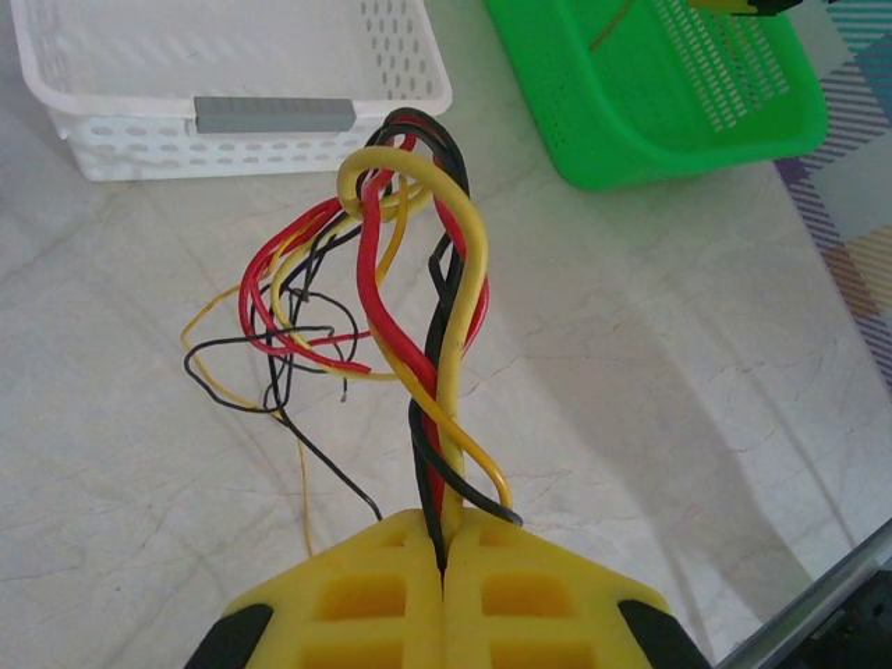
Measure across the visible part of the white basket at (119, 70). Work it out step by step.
True size: about 20.4 cm
Edge pixels: (31, 90), (450, 90)
Size in pixels = 450 - 31 = 419 px
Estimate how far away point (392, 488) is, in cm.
32.3
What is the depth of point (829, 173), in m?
0.616
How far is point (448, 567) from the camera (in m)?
0.071
